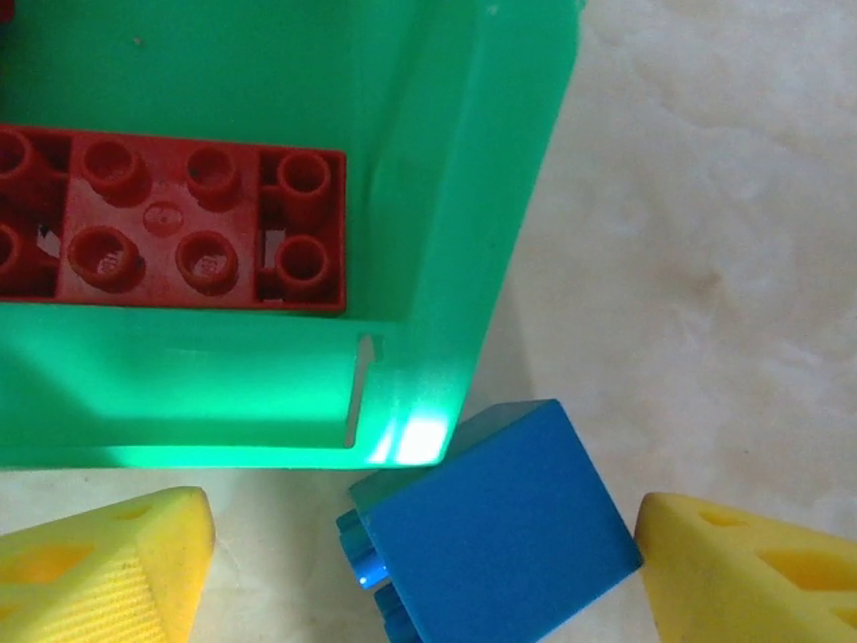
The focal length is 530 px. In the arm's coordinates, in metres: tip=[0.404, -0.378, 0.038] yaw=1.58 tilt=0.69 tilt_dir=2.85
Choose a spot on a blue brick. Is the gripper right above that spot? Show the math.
Blue brick: pixel (489, 529)
Where the gripper would land: (424, 518)
Gap right in the image ≈ 0.008 m
Gap up in the image ≈ 0.000 m
Image right, in the arm's axes = (cos(yaw), sin(yaw)) = (cos(1.58), sin(1.58)) = (-0.009, 1.000)
Image up, in the arm's axes = (-sin(yaw), cos(yaw)) = (-1.000, -0.009)
Move = gap right · image right + gap up · image up = 0.008 · (-0.009, 1.000) + 0.000 · (-1.000, -0.009) = (0.000, 0.008) m
Goal = tip + move = (0.404, -0.378) + (0.000, 0.008) = (0.404, -0.370) m
Length of the move = √(0.000² + 0.008²) = 0.008 m
Lined up (within 0.02 m)? 0.008 < 0.02, so yes
